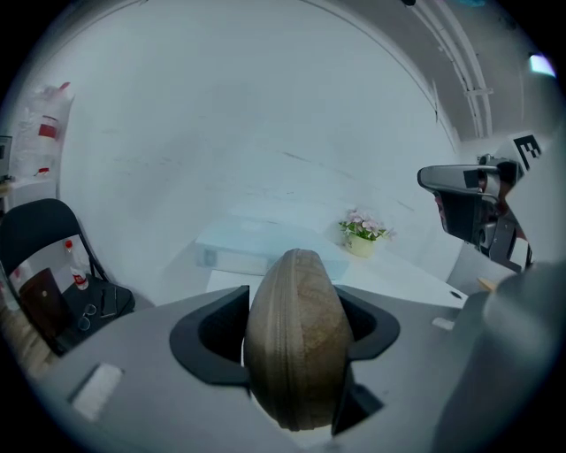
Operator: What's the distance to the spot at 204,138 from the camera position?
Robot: 0.341 m.
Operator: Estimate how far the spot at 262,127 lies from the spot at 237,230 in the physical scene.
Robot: 0.343 m.
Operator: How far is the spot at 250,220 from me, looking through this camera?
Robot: 0.425 m.
